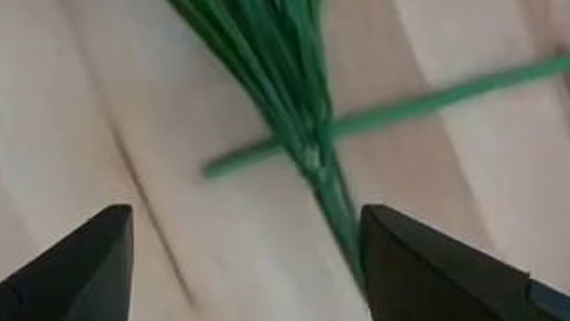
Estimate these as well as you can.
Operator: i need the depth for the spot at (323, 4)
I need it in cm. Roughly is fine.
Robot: 18 cm
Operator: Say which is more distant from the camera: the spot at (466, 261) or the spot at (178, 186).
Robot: The spot at (178, 186)
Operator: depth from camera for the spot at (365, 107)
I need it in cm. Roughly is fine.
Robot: 19 cm
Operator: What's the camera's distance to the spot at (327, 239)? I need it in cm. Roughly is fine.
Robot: 19 cm
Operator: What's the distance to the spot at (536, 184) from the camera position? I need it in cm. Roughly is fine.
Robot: 19 cm
